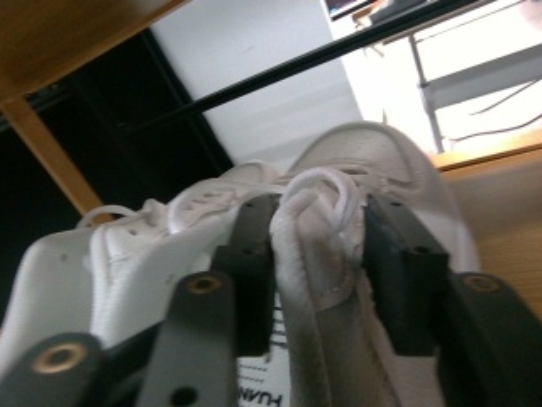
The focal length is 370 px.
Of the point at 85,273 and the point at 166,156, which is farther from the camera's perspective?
the point at 166,156

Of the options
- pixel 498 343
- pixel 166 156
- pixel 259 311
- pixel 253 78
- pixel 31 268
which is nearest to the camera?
pixel 498 343

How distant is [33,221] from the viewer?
1.162m

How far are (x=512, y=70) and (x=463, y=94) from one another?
0.648ft

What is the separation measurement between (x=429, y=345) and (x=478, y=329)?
0.021m

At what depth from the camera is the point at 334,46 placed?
984mm

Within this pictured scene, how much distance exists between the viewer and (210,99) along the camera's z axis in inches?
46.50

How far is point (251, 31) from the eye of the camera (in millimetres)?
1576

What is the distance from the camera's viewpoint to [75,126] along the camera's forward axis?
1.339 meters

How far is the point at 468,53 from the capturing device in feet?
5.273

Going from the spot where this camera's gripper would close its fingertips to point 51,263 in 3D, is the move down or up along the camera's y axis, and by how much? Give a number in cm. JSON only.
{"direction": "down", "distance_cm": 2.3}

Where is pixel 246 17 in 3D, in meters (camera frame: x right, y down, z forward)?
(-0.101, -0.781, 1.550)

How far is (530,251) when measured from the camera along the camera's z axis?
178mm

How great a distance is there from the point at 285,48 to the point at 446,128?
38.42 inches

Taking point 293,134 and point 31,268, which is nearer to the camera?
point 31,268

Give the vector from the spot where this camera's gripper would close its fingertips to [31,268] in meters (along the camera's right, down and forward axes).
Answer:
(-0.125, 0.024, 0.063)

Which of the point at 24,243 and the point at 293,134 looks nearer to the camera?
the point at 24,243

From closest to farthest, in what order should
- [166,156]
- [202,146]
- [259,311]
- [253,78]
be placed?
[259,311] → [253,78] → [166,156] → [202,146]

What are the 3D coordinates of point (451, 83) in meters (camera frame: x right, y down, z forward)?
(0.771, -0.510, 1.527)

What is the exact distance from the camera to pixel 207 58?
5.585 ft

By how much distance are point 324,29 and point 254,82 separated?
0.582m

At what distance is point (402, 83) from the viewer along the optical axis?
1630 millimetres

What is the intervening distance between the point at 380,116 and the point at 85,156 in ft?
4.194

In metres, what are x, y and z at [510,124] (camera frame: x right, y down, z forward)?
(1.147, -0.377, 1.694)

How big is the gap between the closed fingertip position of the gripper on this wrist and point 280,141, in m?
1.744

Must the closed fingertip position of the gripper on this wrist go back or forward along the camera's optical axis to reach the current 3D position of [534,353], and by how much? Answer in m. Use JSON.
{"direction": "back", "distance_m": 0.058}

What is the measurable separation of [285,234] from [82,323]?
0.480 feet
